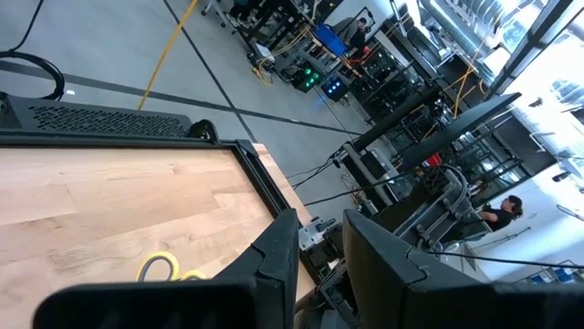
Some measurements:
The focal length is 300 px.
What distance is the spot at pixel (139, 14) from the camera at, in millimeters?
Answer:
2760 millimeters
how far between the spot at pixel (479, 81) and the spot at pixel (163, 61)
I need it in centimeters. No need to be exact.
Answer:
426 centimeters
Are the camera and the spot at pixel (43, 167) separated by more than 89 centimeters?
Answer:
nope
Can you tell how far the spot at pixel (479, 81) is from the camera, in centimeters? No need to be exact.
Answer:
431 centimeters
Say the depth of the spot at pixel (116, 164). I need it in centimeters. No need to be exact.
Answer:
50 centimeters
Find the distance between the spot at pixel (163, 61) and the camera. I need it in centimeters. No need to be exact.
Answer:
258 centimeters
